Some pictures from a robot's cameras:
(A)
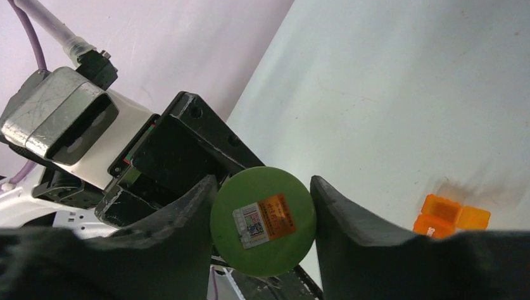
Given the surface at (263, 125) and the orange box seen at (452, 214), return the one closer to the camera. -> orange box seen at (452, 214)
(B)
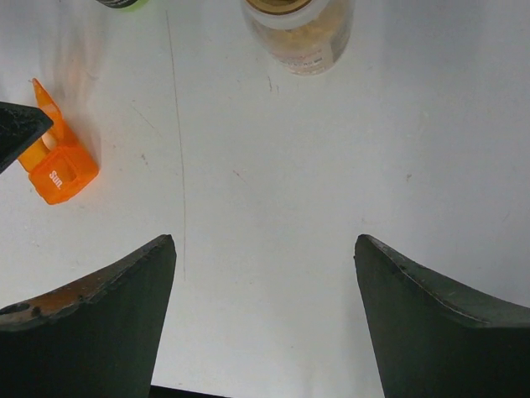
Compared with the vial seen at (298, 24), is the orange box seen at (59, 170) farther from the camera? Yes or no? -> yes
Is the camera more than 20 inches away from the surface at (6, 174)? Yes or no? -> no
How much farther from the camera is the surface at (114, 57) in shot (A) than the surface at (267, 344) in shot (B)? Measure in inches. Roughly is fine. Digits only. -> 14
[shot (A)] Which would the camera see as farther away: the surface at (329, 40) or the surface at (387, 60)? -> surface at (329, 40)
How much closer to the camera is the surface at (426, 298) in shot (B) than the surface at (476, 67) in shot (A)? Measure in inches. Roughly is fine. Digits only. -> 11
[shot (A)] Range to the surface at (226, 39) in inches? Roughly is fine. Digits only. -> 29
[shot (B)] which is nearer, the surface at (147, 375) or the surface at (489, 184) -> surface at (147, 375)
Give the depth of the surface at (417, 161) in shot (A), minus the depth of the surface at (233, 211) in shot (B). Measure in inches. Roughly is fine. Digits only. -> 5
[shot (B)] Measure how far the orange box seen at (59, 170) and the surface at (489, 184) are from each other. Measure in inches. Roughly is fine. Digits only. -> 11
